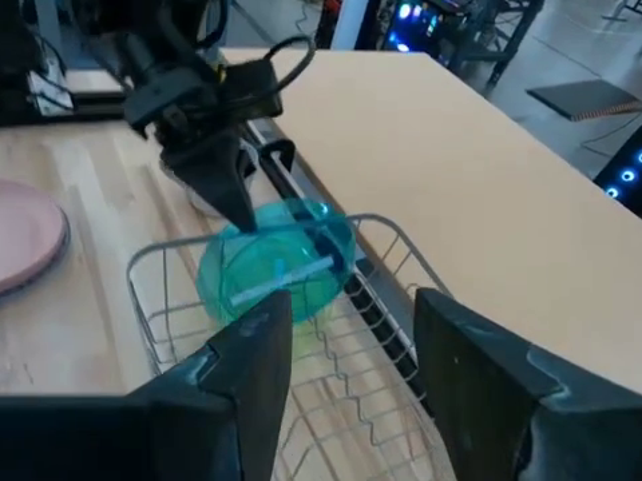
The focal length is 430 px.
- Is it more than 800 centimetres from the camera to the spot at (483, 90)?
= no
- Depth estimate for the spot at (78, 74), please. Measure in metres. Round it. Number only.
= 0.84
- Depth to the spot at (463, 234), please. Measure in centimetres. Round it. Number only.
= 81
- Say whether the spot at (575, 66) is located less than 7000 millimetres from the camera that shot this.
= yes
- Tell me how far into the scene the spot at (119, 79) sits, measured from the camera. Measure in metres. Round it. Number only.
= 0.38
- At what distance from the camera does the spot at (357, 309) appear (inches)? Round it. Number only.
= 24
